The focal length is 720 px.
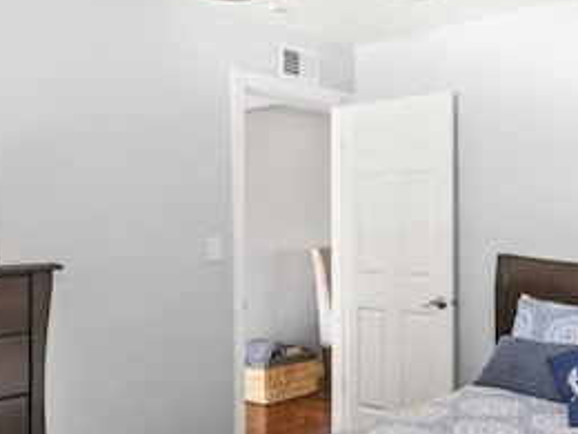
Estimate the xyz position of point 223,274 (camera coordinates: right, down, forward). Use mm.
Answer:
(-315, 300, 3796)

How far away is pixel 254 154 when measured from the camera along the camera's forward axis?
594 cm

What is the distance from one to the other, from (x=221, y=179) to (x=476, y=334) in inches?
62.1

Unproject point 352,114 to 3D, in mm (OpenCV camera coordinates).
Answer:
(389, -601, 4232)

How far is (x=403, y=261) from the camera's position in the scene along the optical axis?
4.01 meters

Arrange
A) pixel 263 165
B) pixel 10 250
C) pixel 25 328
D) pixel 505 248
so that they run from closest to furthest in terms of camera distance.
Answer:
pixel 25 328
pixel 10 250
pixel 505 248
pixel 263 165

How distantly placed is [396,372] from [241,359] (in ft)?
2.90

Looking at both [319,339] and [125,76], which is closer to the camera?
[125,76]

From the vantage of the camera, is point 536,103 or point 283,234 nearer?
point 536,103

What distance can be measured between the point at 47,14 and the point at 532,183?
235 cm

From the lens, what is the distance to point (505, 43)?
12.0ft

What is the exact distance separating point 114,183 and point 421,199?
159cm

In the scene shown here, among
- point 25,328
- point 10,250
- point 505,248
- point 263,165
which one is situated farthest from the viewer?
point 263,165

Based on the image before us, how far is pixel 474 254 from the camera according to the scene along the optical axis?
3.80m

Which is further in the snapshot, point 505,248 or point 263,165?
point 263,165

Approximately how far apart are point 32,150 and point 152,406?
1.27 metres

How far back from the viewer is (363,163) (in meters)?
4.20

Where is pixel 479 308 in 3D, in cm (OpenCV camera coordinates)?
(103, 49, 375)

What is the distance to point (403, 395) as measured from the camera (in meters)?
3.98

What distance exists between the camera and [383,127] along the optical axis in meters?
4.10

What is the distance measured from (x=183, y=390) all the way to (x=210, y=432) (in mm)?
290

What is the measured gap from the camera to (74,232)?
10.8 feet

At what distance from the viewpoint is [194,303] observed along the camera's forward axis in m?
3.67
